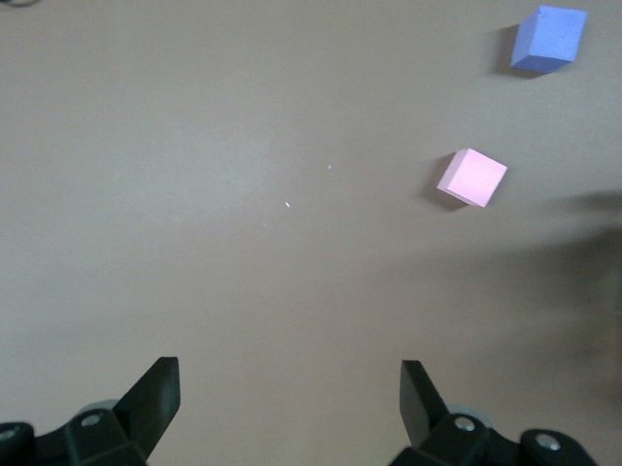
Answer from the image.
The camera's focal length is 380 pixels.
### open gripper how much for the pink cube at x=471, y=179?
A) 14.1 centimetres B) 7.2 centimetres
B) 7.2 centimetres

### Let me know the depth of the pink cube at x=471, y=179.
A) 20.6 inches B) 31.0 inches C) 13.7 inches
A) 20.6 inches

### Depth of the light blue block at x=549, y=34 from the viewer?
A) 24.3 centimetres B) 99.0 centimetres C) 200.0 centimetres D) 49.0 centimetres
D) 49.0 centimetres

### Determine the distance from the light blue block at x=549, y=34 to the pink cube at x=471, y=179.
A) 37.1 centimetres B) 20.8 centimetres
B) 20.8 centimetres

